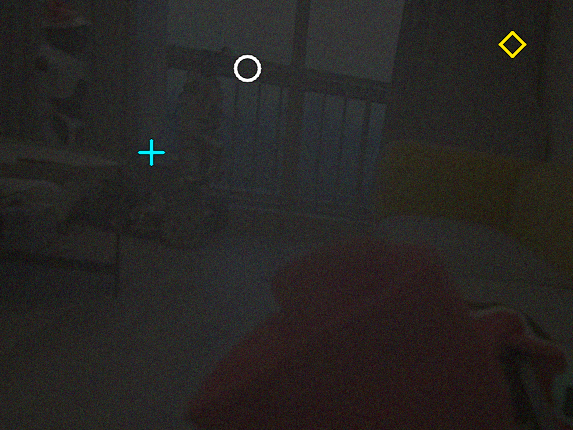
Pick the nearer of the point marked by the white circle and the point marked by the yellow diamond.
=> The point marked by the yellow diamond
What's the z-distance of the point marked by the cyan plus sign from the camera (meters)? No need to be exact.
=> 3.8 meters
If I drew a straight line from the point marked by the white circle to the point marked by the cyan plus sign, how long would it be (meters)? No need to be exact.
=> 0.7 meters
